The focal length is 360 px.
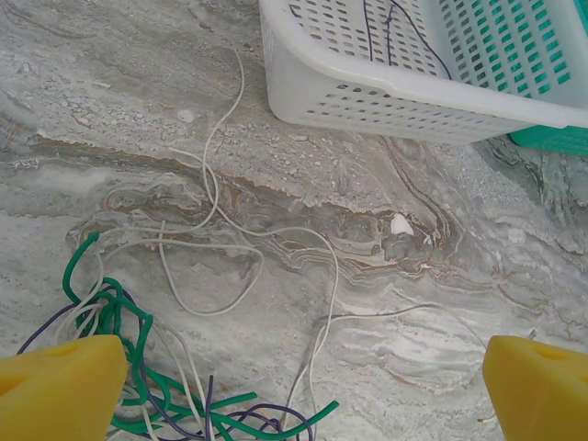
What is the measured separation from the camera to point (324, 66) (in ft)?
0.53

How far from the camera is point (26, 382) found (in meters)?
0.07

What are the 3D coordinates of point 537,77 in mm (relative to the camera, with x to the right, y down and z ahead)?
(197, -118, 294)

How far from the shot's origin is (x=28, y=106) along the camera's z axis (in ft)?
0.68

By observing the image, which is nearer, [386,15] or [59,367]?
[59,367]

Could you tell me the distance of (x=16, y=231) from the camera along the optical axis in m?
0.19

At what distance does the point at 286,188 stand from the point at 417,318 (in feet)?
0.44

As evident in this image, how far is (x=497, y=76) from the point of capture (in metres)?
0.32

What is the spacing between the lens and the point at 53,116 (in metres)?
0.21

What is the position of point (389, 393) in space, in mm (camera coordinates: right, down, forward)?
(60, 114, 237)

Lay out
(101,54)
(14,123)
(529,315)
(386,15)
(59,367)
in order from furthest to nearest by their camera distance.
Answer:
(386,15), (529,315), (101,54), (14,123), (59,367)

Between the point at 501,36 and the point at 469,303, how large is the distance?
23.9 cm

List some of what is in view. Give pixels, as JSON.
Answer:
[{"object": "white basket", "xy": [367, 92]}]

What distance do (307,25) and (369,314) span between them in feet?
0.80

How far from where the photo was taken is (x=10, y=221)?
0.613ft

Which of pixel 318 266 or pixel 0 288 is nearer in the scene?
pixel 0 288

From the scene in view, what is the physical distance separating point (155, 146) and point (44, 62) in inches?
3.26

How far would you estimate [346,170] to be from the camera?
0.28 meters
